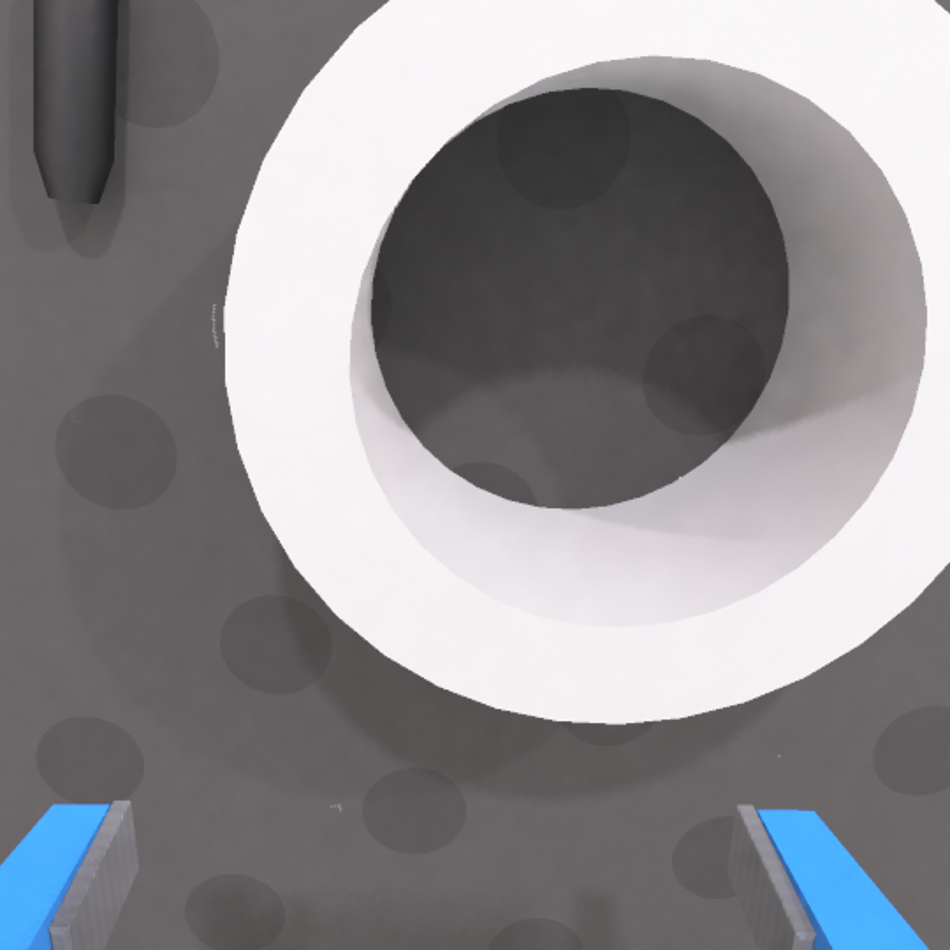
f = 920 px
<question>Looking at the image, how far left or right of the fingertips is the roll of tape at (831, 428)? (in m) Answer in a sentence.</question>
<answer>With respect to the gripper tips, the lateral displacement of the roll of tape is 0.062 m to the right.</answer>
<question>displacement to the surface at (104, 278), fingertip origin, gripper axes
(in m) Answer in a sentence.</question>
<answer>In the tool frame, the surface at (104, 278) is offset from the fingertips by 0.059 m to the left, 0.056 m up and 0.077 m forward.</answer>
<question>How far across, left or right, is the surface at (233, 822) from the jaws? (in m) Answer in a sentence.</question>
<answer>Laterally, the surface at (233, 822) lies away from the gripper tips by 0.045 m to the left.</answer>
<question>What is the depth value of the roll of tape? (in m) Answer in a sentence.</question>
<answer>The range from the camera to the roll of tape is 0.143 m.</answer>
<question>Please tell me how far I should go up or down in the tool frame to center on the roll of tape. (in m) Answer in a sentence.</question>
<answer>The TCP, moving up or down in the tool frame to center on the roll of tape, needs to go 0.036 m up.</answer>
